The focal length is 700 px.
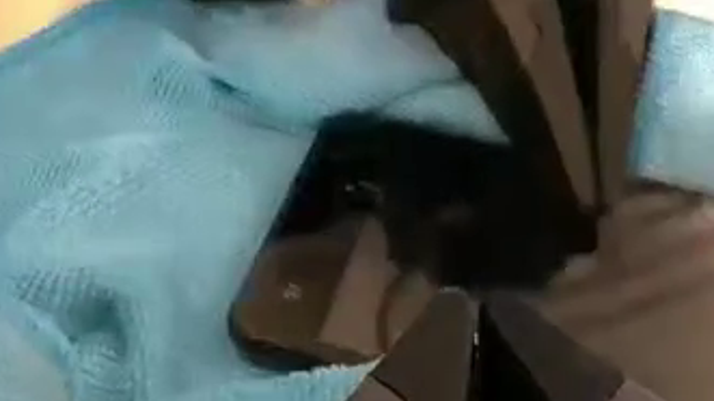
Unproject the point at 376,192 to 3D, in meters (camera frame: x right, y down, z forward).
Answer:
(0.005, -0.002, 0.171)

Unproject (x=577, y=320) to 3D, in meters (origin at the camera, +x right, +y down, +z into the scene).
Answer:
(0.048, 0.026, 0.150)

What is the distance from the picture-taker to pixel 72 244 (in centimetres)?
15.6

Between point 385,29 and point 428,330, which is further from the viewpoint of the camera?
point 385,29

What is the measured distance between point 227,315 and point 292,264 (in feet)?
0.058

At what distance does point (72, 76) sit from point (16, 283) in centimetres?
6.1

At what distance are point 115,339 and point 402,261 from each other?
2.45 inches

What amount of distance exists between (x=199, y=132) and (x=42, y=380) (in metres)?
0.068

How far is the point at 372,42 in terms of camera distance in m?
0.188

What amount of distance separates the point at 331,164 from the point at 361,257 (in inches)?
1.14

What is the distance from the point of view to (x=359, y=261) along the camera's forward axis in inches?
6.22

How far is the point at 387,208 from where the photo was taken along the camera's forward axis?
0.168 meters

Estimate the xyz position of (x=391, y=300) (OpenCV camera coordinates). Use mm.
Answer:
(8, 22, 152)

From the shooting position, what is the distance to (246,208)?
0.167 m

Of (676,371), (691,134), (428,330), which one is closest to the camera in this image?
(428,330)

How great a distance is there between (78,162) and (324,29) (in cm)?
7.0

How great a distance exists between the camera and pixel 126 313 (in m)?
0.147

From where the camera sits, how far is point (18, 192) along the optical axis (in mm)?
166

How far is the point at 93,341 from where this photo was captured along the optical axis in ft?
0.487

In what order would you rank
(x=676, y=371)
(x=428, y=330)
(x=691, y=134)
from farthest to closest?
(x=691, y=134)
(x=676, y=371)
(x=428, y=330)

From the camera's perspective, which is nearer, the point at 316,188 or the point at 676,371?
the point at 676,371

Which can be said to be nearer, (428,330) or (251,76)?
(428,330)

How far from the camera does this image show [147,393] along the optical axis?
0.138m
